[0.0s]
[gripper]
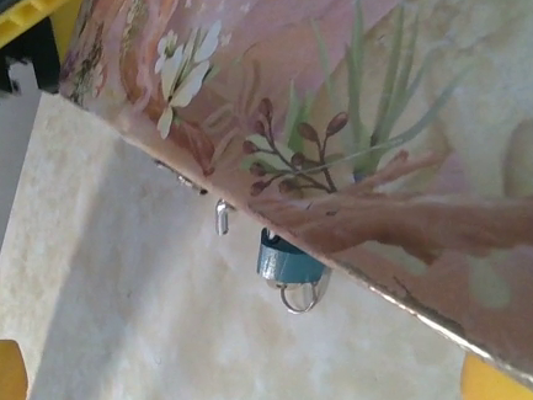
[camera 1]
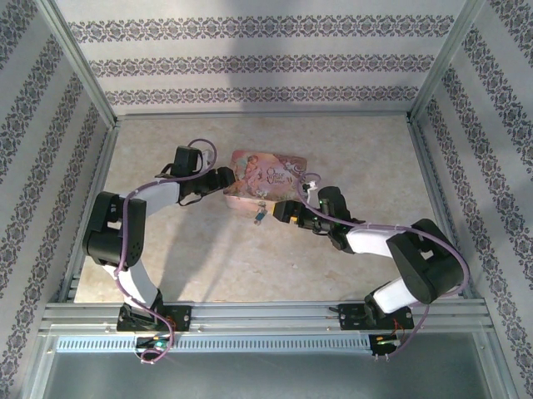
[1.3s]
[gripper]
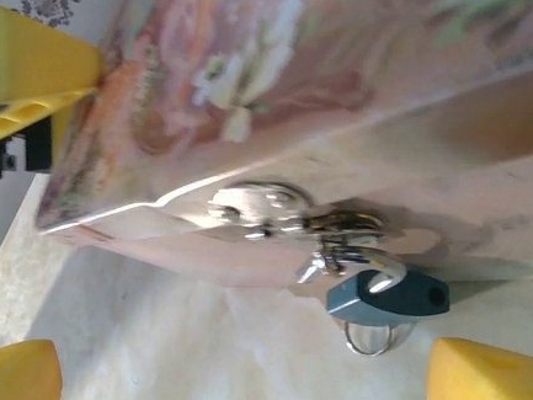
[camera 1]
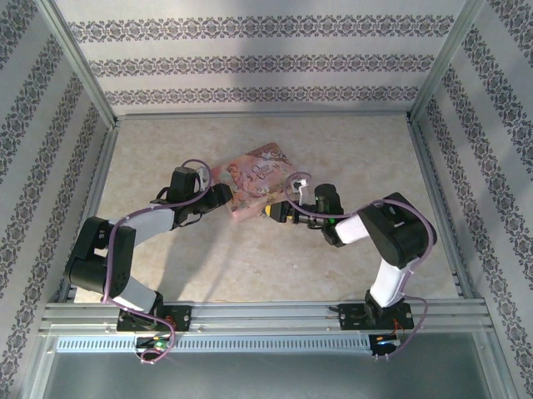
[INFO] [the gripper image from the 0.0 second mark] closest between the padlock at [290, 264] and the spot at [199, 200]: The padlock at [290, 264].
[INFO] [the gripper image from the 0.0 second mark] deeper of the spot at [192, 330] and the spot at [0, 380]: The spot at [192, 330].
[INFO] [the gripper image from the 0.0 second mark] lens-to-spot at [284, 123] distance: 0.092 m.
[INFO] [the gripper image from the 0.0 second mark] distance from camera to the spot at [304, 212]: 0.085 m.
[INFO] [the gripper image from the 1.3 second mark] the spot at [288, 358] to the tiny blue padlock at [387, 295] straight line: 0.066 m.
